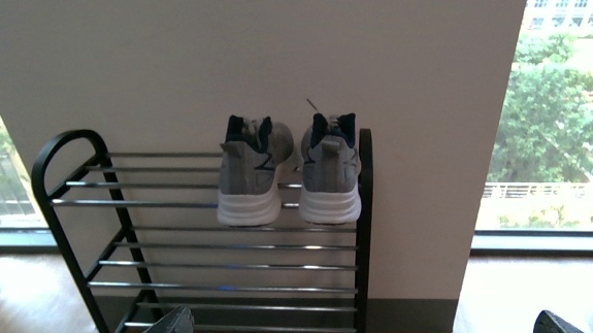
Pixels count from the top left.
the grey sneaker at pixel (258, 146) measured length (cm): 14.2
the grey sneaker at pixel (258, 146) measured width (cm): 8.0
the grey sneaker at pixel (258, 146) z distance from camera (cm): 53.4
